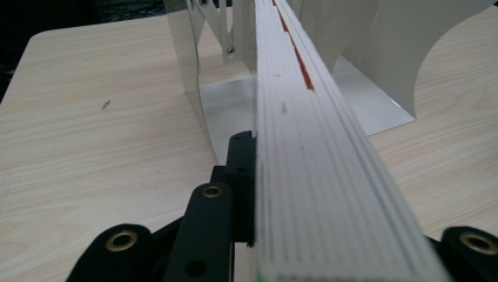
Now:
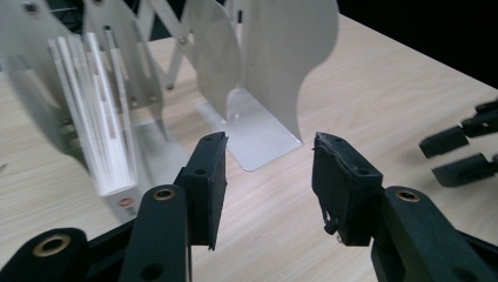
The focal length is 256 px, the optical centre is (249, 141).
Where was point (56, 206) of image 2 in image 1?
[155, 144]
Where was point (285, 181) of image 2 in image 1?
[397, 156]
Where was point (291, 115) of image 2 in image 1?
[407, 85]
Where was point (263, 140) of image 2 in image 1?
[368, 110]
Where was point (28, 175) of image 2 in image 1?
[129, 113]
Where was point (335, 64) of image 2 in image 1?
[449, 40]
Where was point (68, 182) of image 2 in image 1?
[165, 124]
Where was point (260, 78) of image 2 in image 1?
[368, 42]
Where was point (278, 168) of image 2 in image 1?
[387, 141]
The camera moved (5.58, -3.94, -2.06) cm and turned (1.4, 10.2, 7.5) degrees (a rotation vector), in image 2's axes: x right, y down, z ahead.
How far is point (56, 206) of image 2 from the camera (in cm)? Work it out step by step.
Match in image 1: (155, 144)
Lens distortion: small
With the camera's turn undone = (155, 144) rotated by (-1.4, -10.2, -7.5) degrees = (101, 167)
Disparity in x = 101 - 56 = 45 px
Pixels from centre = 101 - 249 = -148 px
Depth = (focal length × move right - pixels from centre × move ahead) / disparity = (256 × 5.58 - (-148) × (-2.06)) / 45 = (1428.48 - 304.88) / 45 = 1123.6 / 45 = 25.0 cm
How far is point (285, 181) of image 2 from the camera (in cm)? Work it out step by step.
Match in image 1: (397, 156)
Lens distortion: small
With the camera's turn undone = (397, 156) rotated by (-1.4, -10.2, -7.5) degrees = (343, 146)
Disparity in x = 343 - 285 = 58 px
Pixels from centre = 343 - 249 = 94 px
Depth = (focal length × move right - pixels from centre × move ahead) / disparity = (256 × 5.58 - 94 × (-2.06)) / 58 = (1428.48 - (-193.64)) / 58 = 1622.12 / 58 = 28.0 cm
